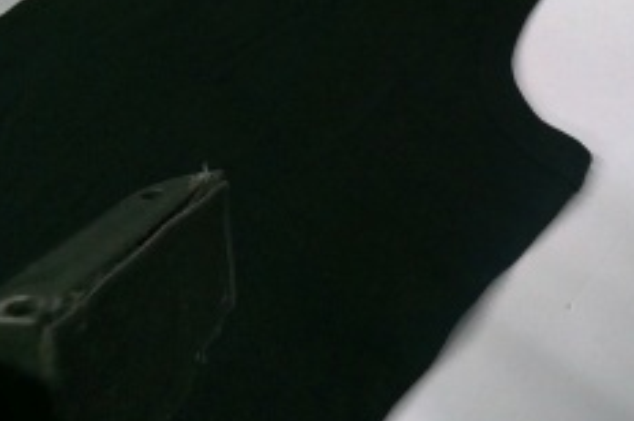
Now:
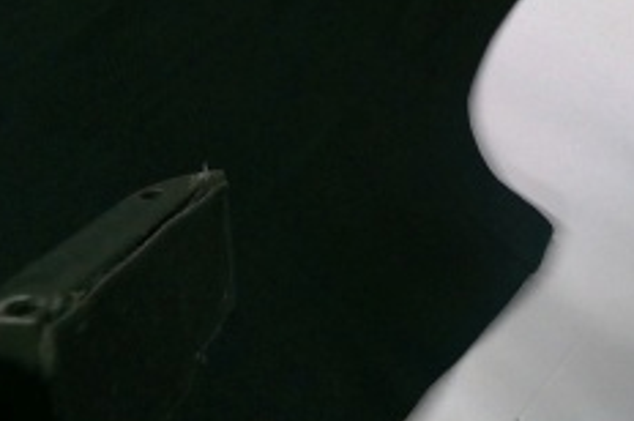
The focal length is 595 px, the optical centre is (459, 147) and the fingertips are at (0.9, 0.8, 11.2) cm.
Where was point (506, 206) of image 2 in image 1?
[550, 140]
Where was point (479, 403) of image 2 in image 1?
[536, 292]
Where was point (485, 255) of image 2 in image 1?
[533, 178]
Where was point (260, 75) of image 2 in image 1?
[323, 45]
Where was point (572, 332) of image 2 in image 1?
[614, 235]
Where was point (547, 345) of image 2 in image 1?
[592, 246]
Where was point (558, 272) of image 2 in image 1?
[597, 192]
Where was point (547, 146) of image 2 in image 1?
[582, 96]
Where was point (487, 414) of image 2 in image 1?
[543, 300]
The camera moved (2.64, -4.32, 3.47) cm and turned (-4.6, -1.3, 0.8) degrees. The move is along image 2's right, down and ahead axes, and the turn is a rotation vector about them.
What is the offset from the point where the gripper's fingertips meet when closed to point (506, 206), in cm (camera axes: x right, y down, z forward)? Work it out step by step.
Match in image 1: (550, 140)
Lens distortion: small
Corrected for the turn = (550, 140) rotated by (4.6, 1.3, -0.8) degrees = (564, 91)
Disparity in y = 91 − 206 = -115 px
Pixels from centre = 91 − 147 = -56 px
Depth = (focal length × move down − pixels from centre × move ahead) ÷ disparity = (595 × (-4.32) − (-56) × 3.47) ÷ (-115) = (-2570.4 − (-194.32)) ÷ (-115) = -2376.08 ÷ (-115) = 20.7 cm
Right of the camera = (x − centre x) × depth ÷ focal length = (506 − 459) × 20.7 ÷ 595 = 1.6 cm
Down from the camera = (y − centre y) × depth ÷ focal length = (206 − 147) × 20.7 ÷ 595 = 2.1 cm
Offset = (right, down, depth) − fingertips = (1.6, 2.1, 20.7) − (0.9, 0.8, 11.2) = (0.7, 1.3, 9.5) cm
Would the fingertips close on that exact spot? no
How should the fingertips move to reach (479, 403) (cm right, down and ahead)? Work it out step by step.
Match in image 1: (536, 292)
Lens distortion: small
Corrected for the turn = (536, 292) rotated by (4.6, 1.3, -0.8) degrees = (550, 241)
Disparity in y = 241 − 403 = -162 px
Pixels from centre = 241 − 147 = 94 px
Depth = (focal length × move down − pixels from centre × move ahead) ÷ disparity = (595 × (-4.32) − 94 × 3.47) ÷ (-162) = (-2570.4 − 326.18) ÷ (-162) = -2896.58 ÷ (-162) = 17.9 cm
Right of the camera = (x − centre x) × depth ÷ focal length = (479 − 459) × 17.9 ÷ 595 = 0.6 cm
Down from the camera = (y − centre y) × depth ÷ focal length = (403 − 147) × 17.9 ÷ 595 = 7.7 cm
Offset = (right, down, depth) − fingertips = (0.6, 7.7, 17.9) − (0.9, 0.8, 11.2) = (-0.3, 6.9, 6.7) cm
Would the fingertips close on that exact spot? no
